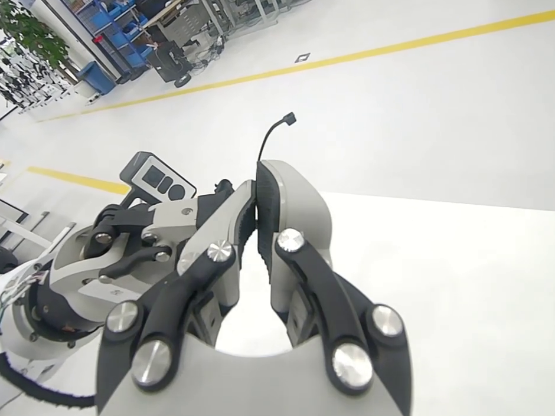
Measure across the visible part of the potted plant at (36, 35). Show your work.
Physical size: about 51.2 cm
Endpoints: (26, 49), (45, 24)
Size in pixels = sqrt((45 - 26)^2 + (49 - 24)^2) = 31 px
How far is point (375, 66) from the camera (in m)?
1.818
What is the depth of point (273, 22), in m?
3.355
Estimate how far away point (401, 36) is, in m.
1.900
